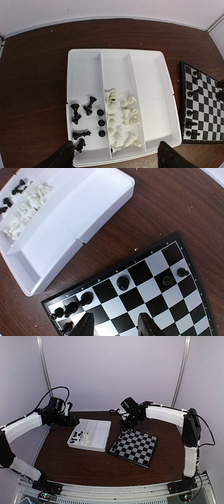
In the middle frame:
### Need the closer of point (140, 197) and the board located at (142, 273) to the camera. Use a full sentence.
For point (140, 197) versus the board located at (142, 273), closer to the camera is the board located at (142, 273).

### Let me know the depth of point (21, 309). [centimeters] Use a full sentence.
The z-distance from the camera to point (21, 309) is 21.6 centimeters.

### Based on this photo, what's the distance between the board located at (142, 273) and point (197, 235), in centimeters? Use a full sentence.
The direct distance between the board located at (142, 273) and point (197, 235) works out to 13.9 centimeters.

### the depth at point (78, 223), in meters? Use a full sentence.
From the viewpoint of this photo, point (78, 223) is 0.223 meters away.

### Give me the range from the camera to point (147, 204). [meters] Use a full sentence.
The depth of point (147, 204) is 0.222 meters.

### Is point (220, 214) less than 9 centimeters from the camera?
no

